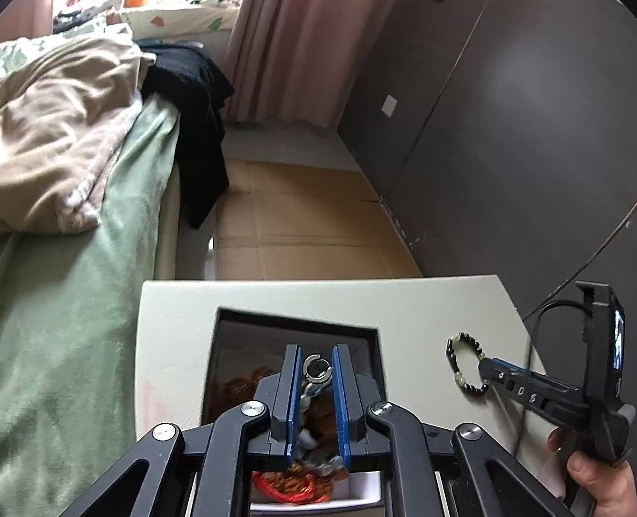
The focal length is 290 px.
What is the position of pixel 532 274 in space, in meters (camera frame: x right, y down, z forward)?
(0.543, 0.030, 0.589)

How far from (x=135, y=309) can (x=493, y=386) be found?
348 millimetres

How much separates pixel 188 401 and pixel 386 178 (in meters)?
1.177

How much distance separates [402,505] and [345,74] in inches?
61.86

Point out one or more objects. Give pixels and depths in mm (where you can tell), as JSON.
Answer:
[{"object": "open black box", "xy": [224, 351], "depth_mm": 167}, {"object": "small silver ring", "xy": [316, 368]}]

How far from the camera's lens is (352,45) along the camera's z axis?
1123 millimetres

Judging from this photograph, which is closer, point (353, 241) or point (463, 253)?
point (463, 253)

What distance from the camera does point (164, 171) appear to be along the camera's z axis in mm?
394

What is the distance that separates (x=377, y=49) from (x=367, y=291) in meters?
1.421

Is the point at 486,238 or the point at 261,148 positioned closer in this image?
the point at 486,238

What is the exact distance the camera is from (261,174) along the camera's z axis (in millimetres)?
1129

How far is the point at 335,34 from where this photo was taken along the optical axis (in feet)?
3.543

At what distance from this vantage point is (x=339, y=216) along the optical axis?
3.541 feet

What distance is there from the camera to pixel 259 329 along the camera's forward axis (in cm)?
17.4

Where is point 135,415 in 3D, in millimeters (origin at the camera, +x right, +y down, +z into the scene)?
(-124, 104, 144)

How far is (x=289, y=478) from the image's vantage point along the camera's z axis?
13.4cm

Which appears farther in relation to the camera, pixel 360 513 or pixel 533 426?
pixel 533 426

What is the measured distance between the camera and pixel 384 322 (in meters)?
0.261
